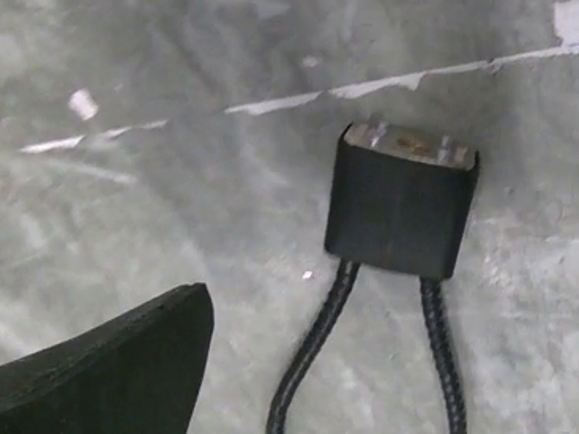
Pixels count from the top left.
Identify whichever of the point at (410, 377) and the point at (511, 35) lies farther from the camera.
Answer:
The point at (410, 377)
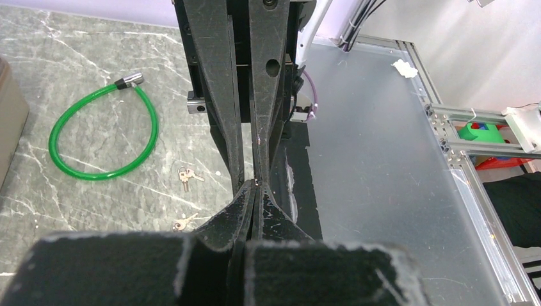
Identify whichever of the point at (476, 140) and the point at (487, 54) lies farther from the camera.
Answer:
The point at (487, 54)
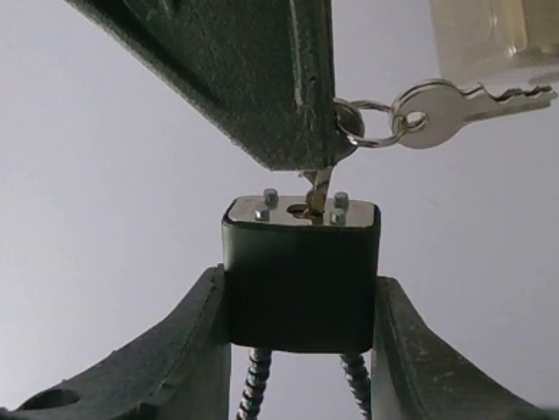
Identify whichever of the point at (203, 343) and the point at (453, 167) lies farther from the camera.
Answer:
The point at (453, 167)
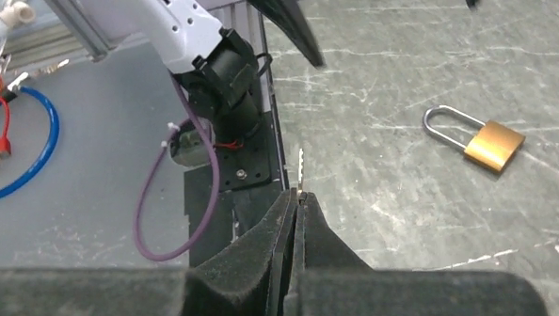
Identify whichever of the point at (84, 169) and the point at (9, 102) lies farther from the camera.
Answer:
The point at (9, 102)
